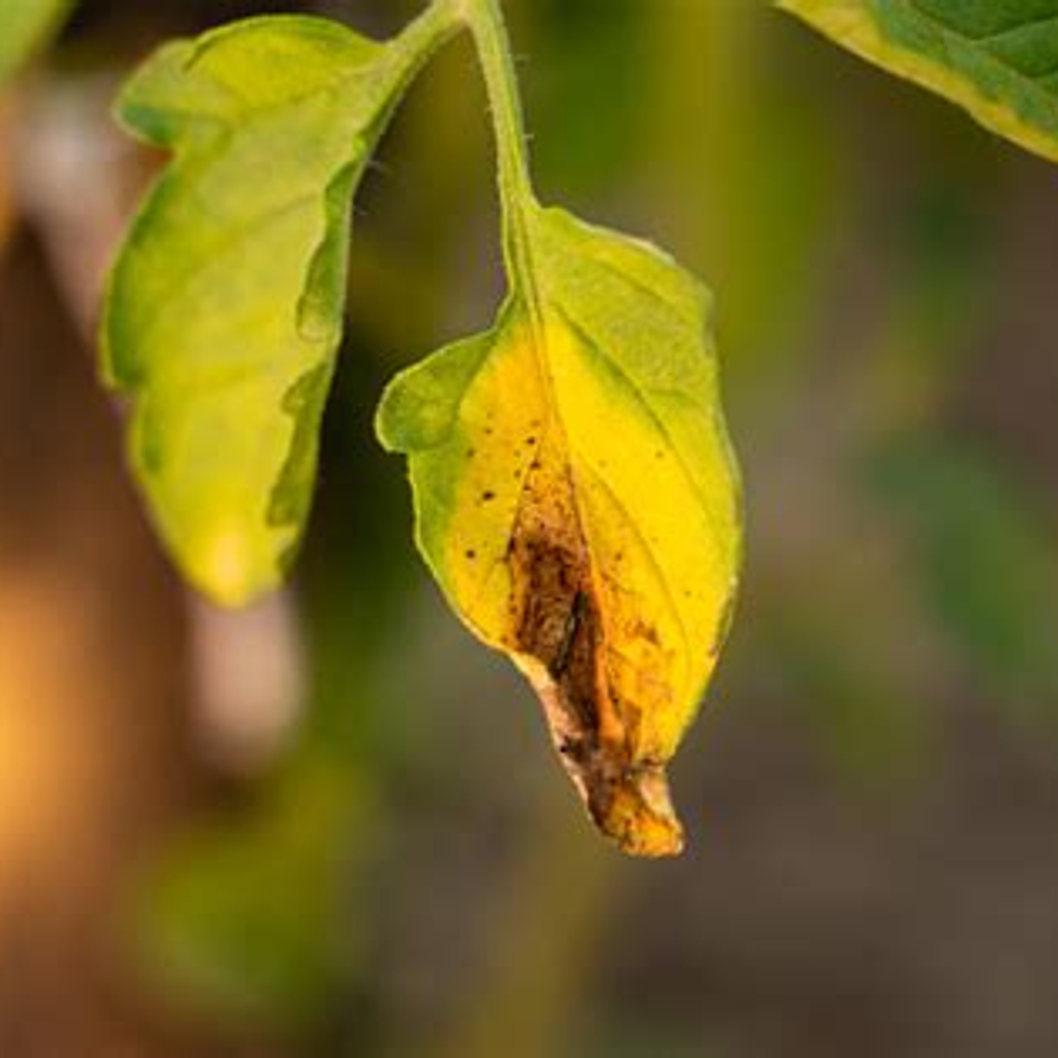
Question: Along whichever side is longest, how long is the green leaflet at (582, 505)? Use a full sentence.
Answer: The longest side of the green leaflet at (582, 505) is approximately 5.0cm.

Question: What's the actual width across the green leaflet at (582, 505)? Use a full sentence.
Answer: The width of the green leaflet at (582, 505) is 2.4cm.

